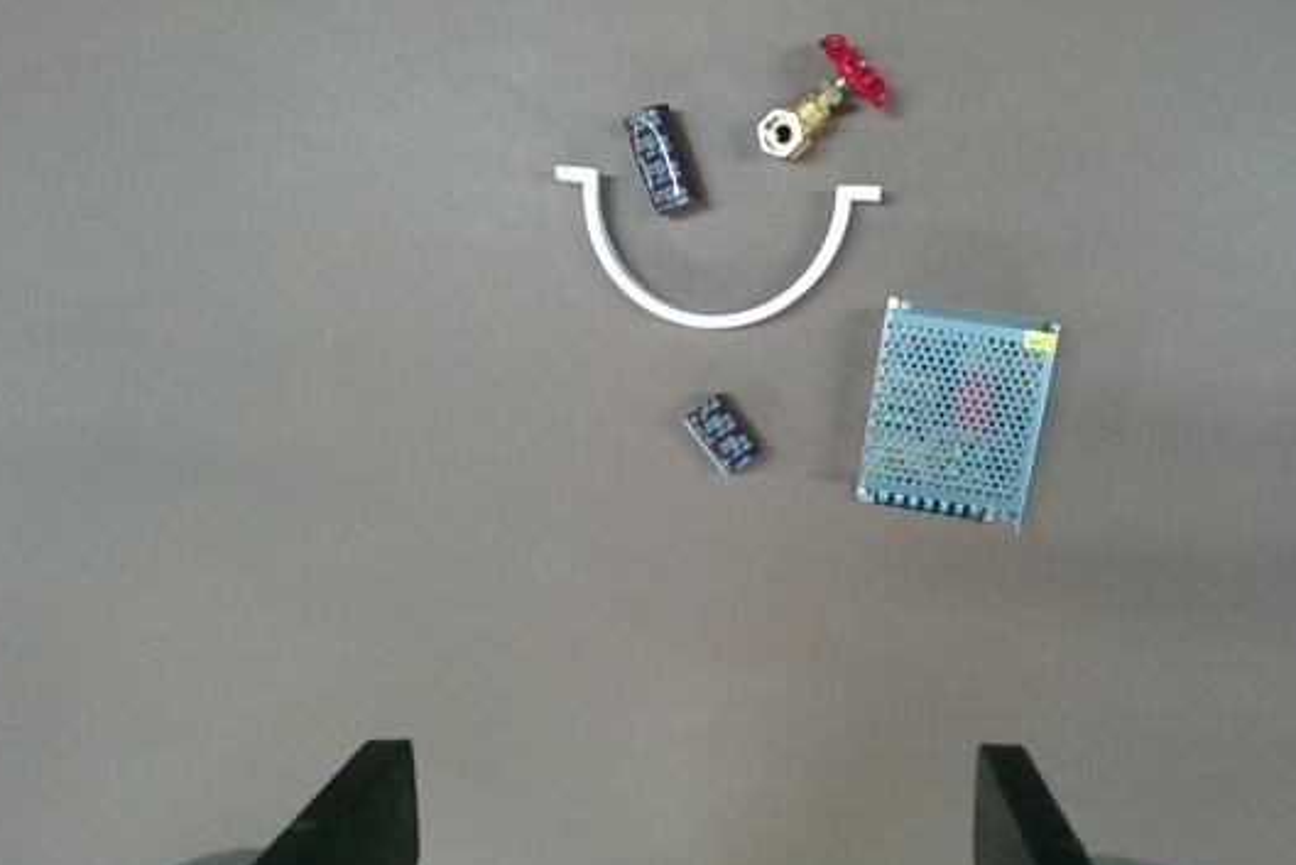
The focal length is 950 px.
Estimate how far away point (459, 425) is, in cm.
63.7
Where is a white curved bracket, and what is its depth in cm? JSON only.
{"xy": [576, 175], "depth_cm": 57.6}
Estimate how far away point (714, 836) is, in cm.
67.4
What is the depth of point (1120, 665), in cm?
62.2
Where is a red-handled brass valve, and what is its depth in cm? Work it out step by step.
Location: (787, 131)
Edge pixels: (771, 153), (863, 61)
Size in the image = sqrt((863 - 771)^2 + (153 - 61)^2) = 130 px
Actual size ≈ 7.2 cm
Depth = focal length * actual size / size in the image = 950 * 7.2 / 130 = 52.6 cm
